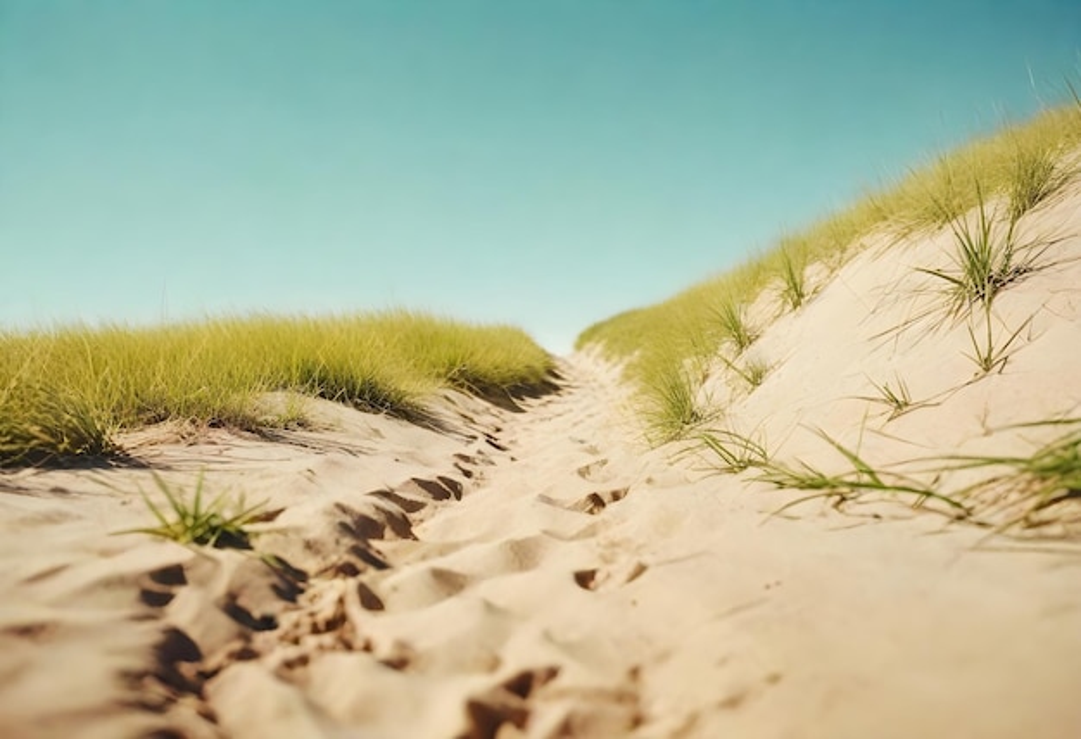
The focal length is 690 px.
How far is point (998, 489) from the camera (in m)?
1.66
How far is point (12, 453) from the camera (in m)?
2.41
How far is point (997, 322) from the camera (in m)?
2.33
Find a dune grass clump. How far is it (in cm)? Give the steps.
Pixel: (199, 518)
Edge pixels: (147, 506), (249, 529)
Apparent size = √((249 - 147)² + (529 - 506)²) = 105 px
Physical size ≈ 28.0 cm
Distance from the camera = focal length × physical size / apparent size = 690 × 28.0 / 105 = 184.0 cm
